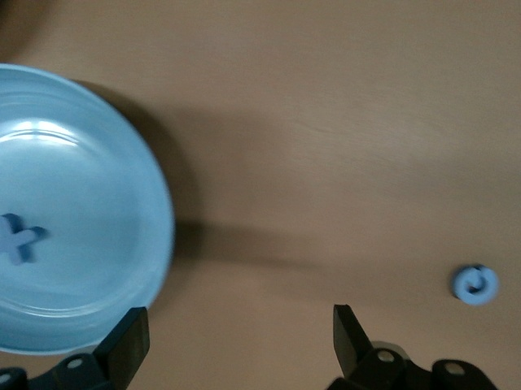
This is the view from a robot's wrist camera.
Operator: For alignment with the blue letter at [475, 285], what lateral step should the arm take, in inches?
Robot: Right: 7.1 inches
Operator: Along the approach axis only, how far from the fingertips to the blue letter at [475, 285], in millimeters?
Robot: 77 millimeters
